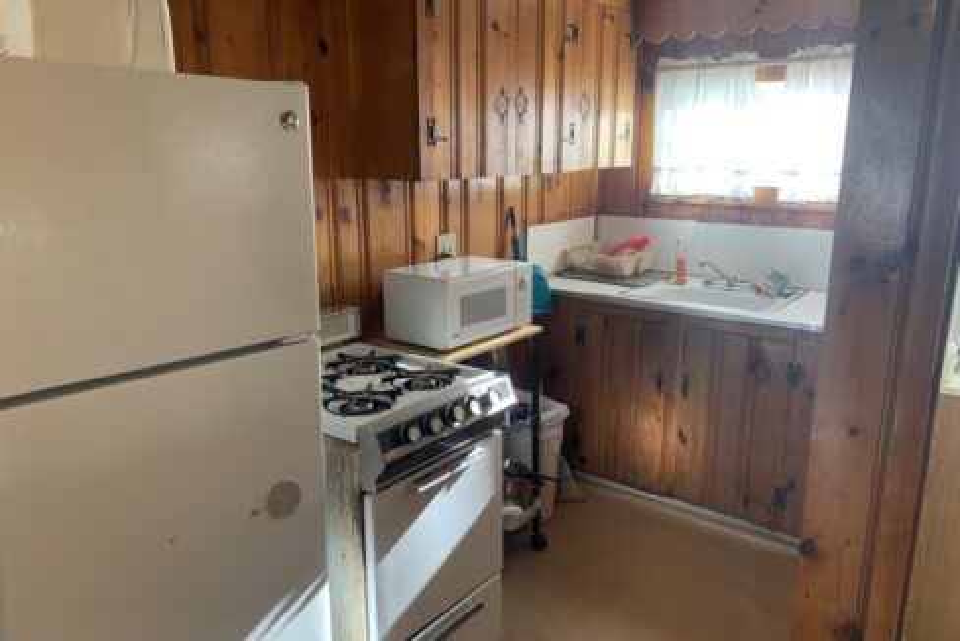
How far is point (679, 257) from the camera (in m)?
3.510
